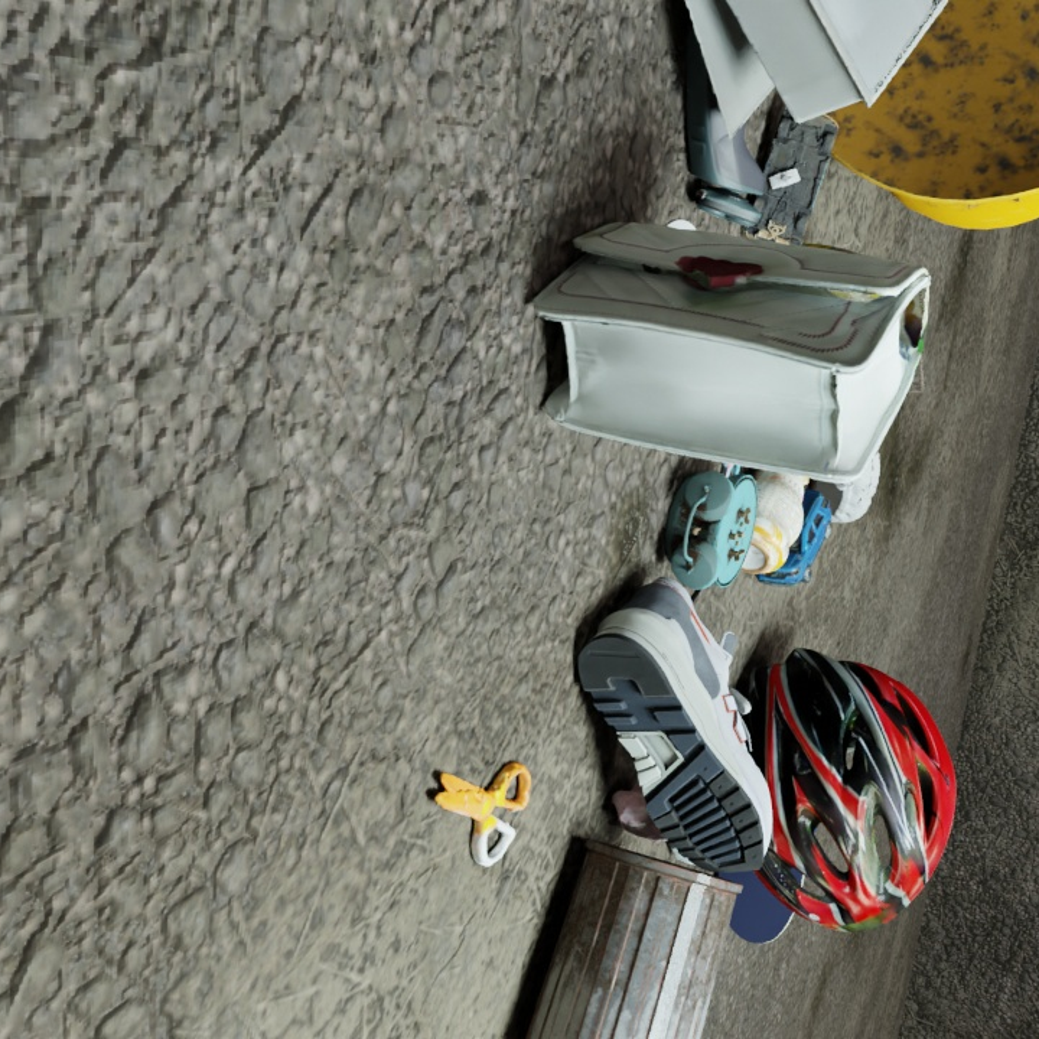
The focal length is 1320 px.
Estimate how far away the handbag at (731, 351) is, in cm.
75.3
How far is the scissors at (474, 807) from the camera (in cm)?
79.5
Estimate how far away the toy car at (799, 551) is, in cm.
124.3
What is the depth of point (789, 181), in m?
0.991
